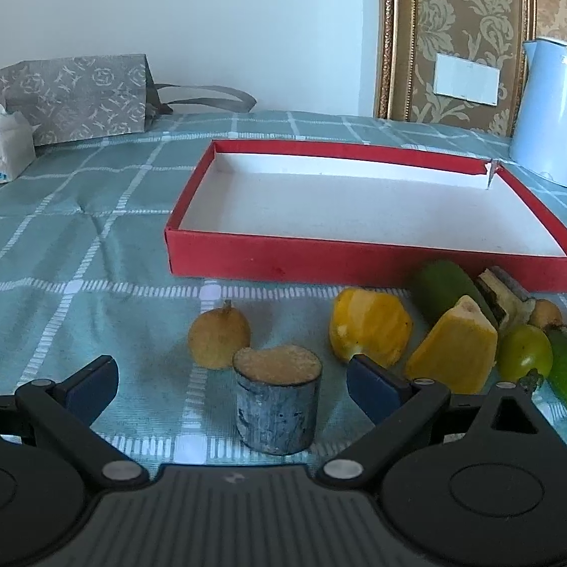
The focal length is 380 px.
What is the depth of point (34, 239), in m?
0.282
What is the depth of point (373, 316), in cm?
17.3
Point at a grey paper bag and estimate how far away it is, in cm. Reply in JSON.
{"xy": [76, 98], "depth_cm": 46.4}
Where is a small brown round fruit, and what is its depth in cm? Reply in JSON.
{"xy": [218, 333], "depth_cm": 17.1}
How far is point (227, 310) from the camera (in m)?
0.179
